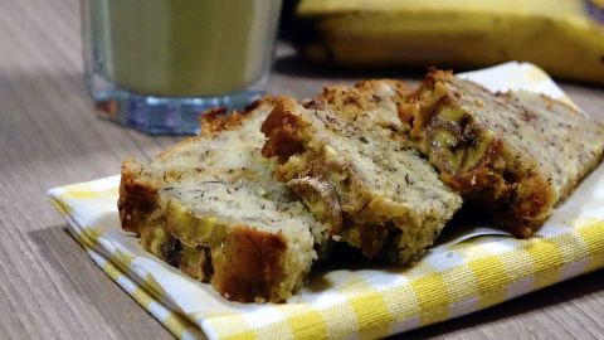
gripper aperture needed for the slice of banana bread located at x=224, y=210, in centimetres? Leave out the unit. 7.8
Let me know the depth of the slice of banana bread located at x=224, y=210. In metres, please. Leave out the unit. 0.558
